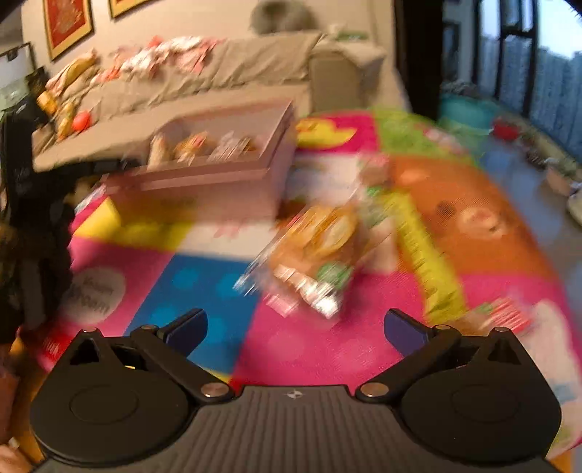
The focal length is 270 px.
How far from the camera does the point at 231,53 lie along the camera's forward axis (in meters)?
1.159

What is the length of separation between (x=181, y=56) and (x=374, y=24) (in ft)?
3.433

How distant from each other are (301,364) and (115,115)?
80.04 inches

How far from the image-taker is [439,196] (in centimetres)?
26.0

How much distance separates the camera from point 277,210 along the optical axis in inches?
10.09

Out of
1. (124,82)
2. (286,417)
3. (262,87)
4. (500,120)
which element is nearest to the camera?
(286,417)

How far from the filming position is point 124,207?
268 mm

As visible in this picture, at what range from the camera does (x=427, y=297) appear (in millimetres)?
174

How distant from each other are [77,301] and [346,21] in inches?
66.57

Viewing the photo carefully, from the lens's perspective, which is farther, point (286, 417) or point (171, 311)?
point (171, 311)

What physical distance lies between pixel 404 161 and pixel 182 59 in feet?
4.913

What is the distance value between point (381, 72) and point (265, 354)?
0.804m

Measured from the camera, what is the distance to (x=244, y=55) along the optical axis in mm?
1162

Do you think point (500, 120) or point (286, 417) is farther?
point (500, 120)

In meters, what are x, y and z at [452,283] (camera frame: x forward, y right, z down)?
(0.160, 0.106, 0.025)

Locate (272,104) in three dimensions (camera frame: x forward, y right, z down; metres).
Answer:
(0.356, -0.033, -0.207)

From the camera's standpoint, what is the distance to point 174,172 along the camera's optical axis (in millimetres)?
229

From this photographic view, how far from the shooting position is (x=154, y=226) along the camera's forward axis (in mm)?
271

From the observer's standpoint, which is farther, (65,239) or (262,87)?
(262,87)

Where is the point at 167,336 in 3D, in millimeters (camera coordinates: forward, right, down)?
(88, -47, 33)

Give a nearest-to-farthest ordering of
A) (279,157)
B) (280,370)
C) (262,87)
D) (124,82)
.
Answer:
(280,370) < (279,157) < (262,87) < (124,82)

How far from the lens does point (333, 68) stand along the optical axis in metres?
0.668

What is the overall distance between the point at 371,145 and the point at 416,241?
222 millimetres
